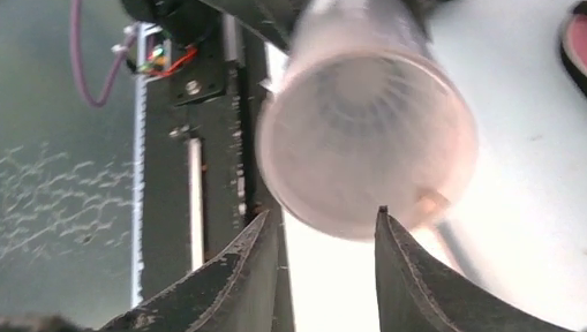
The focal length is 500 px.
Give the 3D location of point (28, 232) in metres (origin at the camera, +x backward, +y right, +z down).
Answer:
(-0.590, -0.302, 0.076)

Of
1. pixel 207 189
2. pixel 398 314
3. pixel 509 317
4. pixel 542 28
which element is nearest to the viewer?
pixel 509 317

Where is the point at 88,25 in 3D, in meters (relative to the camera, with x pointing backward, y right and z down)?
(-0.681, -0.272, -0.186)

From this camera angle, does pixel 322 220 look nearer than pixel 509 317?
No

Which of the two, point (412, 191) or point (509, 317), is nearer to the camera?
point (509, 317)

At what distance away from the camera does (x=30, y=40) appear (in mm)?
715

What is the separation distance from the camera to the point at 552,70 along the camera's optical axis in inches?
16.79

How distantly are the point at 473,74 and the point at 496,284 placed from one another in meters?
0.193

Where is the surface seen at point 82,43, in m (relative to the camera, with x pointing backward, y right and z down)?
(-0.673, -0.276, -0.161)

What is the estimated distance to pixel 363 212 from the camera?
0.165m

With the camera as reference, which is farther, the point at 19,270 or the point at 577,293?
the point at 19,270

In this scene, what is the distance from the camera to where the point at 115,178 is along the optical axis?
0.568 meters

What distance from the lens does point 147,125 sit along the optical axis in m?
0.577

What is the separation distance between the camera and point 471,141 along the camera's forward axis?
0.147 metres

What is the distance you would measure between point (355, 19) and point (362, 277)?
0.987 ft

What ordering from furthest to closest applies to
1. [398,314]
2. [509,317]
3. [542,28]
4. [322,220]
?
[542,28] > [322,220] > [398,314] > [509,317]

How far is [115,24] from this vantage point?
660mm

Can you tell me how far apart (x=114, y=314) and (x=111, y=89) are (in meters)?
0.270

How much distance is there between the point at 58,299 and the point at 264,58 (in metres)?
0.339

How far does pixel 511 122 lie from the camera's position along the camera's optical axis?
1.397 ft

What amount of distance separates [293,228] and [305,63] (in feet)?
1.104

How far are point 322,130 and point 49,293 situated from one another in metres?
0.487

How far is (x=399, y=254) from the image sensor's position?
0.106 metres
